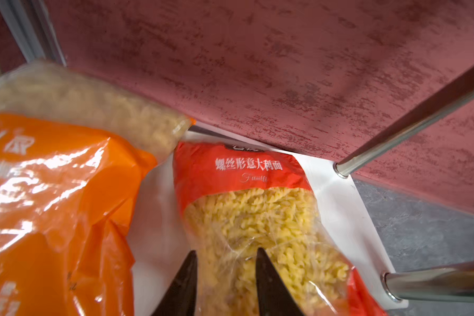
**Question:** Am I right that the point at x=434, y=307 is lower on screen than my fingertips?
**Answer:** Yes

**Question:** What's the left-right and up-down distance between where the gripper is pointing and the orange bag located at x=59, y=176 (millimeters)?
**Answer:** left: 105 / up: 27

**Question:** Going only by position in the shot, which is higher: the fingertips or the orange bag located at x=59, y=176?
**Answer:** The orange bag located at x=59, y=176

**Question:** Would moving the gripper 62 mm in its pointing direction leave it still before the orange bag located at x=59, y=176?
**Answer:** No

